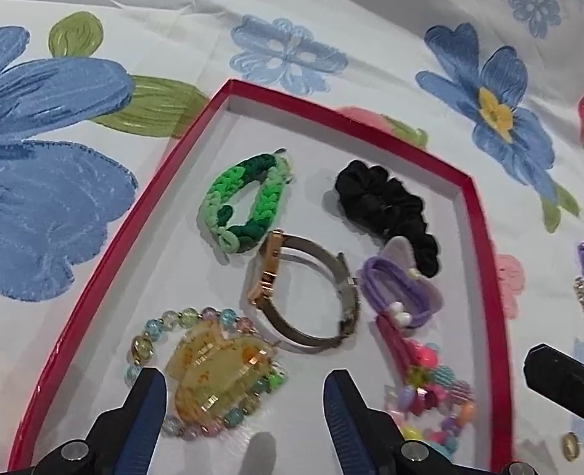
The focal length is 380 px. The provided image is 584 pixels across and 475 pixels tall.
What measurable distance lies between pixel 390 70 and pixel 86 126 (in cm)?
31.5

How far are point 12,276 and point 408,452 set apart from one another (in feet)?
0.56

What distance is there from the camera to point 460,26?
423 mm

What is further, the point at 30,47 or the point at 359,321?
the point at 30,47

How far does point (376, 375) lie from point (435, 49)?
43.8cm

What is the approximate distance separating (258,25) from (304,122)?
12.6 centimetres

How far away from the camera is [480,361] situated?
0.20 metres

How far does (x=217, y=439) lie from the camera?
0.14 m

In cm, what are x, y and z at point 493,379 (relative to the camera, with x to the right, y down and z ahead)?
(11.9, 7.7, 18.7)

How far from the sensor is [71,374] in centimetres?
12.5

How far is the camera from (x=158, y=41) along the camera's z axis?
0.933ft

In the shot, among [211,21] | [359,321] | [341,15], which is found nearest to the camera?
[359,321]

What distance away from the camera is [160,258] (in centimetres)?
17.9

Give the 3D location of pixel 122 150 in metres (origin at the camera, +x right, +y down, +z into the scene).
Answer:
(-0.099, -0.054, 0.207)

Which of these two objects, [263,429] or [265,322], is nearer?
[263,429]

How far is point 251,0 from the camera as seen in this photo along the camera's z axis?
0.34 m

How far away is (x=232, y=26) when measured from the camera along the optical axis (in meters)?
0.32

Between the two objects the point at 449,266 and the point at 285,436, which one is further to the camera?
the point at 449,266

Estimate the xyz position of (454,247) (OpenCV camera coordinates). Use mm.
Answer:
(124, 5, 271)

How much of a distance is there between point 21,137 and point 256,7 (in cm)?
26.1

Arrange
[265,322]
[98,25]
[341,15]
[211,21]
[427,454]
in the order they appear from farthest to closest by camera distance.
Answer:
[341,15] > [211,21] > [98,25] > [265,322] > [427,454]

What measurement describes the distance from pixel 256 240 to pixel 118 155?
96 mm

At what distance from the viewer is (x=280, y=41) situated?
13.13 inches
